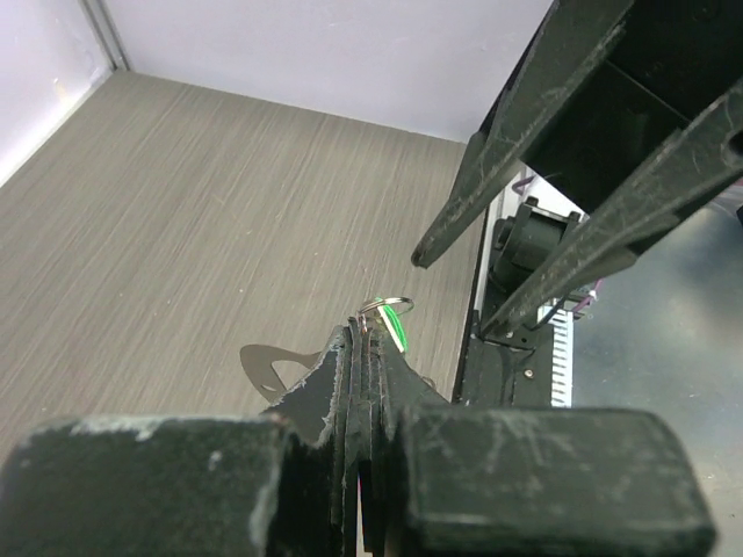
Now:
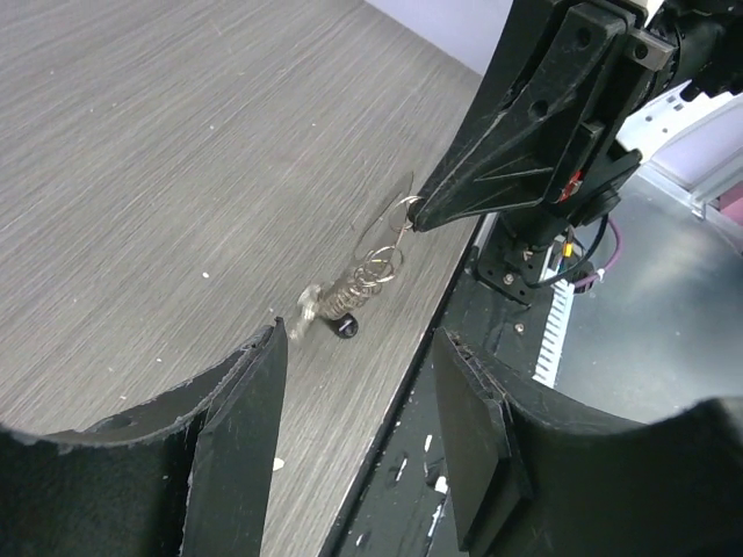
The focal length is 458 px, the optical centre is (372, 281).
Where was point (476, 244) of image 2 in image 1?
[475, 307]
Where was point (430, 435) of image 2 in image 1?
hidden
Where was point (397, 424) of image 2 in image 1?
hidden
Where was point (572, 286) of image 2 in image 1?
[571, 313]
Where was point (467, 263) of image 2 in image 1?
[471, 329]
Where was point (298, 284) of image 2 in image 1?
hidden
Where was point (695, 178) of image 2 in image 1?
hidden
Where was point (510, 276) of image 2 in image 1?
[510, 330]
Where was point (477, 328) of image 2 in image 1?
[493, 385]
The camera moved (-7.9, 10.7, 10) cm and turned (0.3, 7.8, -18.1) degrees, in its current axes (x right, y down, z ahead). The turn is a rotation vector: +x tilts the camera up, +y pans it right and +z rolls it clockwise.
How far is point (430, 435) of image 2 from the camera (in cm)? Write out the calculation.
Same point in image 1: hidden, so can't triangulate
Estimated depth: about 37.7 cm
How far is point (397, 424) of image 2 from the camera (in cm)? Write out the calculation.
Same point in image 1: hidden, so can't triangulate
Estimated depth: about 37.4 cm
